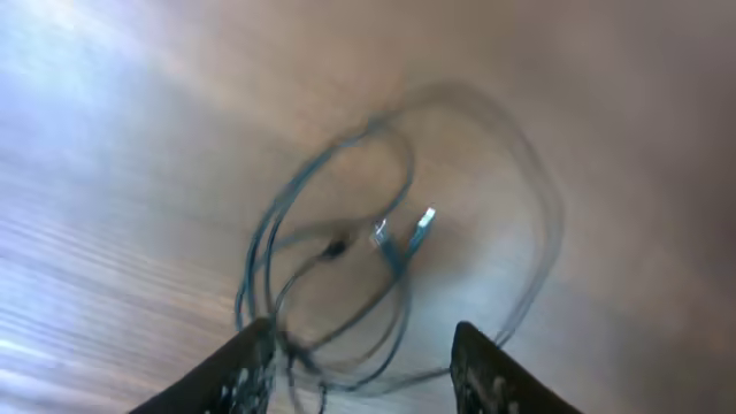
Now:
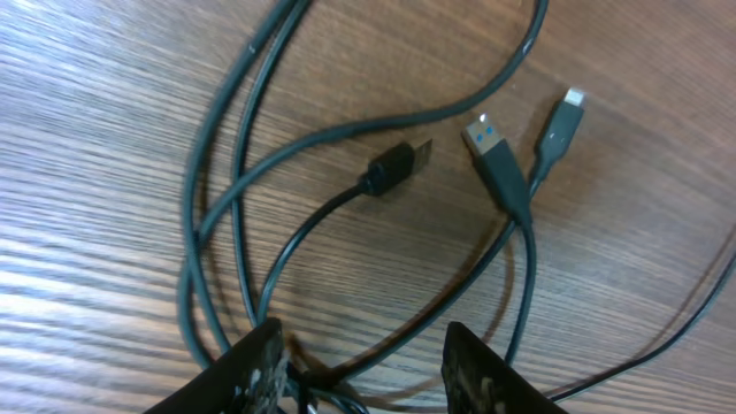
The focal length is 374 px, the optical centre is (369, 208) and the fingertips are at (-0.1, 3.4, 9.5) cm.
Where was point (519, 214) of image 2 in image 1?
[400, 273]
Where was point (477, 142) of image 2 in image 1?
[379, 236]
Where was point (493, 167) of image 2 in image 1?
[386, 249]
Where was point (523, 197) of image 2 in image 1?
[402, 264]
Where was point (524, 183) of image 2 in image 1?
[402, 257]
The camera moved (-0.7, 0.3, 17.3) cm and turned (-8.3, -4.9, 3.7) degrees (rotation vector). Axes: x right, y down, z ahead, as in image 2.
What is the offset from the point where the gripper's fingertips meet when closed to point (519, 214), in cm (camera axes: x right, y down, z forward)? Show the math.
Match in image 1: (400, 273)
Lens distortion: small
With the camera's turn undone = (400, 273) rotated by (8.3, 4.9, -3.7) degrees = (434, 215)
Shift in x = 434 - 519 = -85 px
Pixels from centre = 434 - 369 = 65 px
Depth = (focal length × move right - pixels from centre × move ahead) / shift = (374 × (-0.7) - 65 × 17.3) / (-85) = (-261.8 - 1124.5) / (-85) = -1386.3 / (-85) = 16.3 cm
Right of the camera = (x - centre x) × depth / focal length = (519 - 369) × 16.3 / 374 = 6.5 cm
Down from the camera = (y - centre y) × depth / focal length = (214 - 208) × 16.3 / 374 = 0.3 cm
From the fingertips = (right, down, depth) - fingertips = (6.5, 0.3, 16.3) - (-0.1, 3.4, 9.5) = (6.6, -3.1, 6.8) cm
Between the fingers? no
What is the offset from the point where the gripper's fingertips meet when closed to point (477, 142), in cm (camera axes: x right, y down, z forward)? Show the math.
Match in image 1: (379, 236)
Lens distortion: small
With the camera's turn undone = (379, 236) rotated by (8.3, 4.9, -3.7) degrees = (411, 180)
Shift in x = 411 - 477 = -66 px
Pixels from centre = 411 - 369 = 42 px
Depth = (focal length × move right - pixels from centre × move ahead) / shift = (374 × (-0.7) - 42 × 17.3) / (-66) = (-261.8 - 726.6) / (-66) = -988.4 / (-66) = 15.0 cm
Right of the camera = (x - centre x) × depth / focal length = (477 - 369) × 15.0 / 374 = 4.3 cm
Down from the camera = (y - centre y) × depth / focal length = (142 - 208) × 15.0 / 374 = -2.6 cm
From the fingertips = (right, down, depth) - fingertips = (4.3, -2.6, 15.0) - (-0.1, 3.4, 9.5) = (4.4, -6.0, 5.5) cm
Between the fingers? no
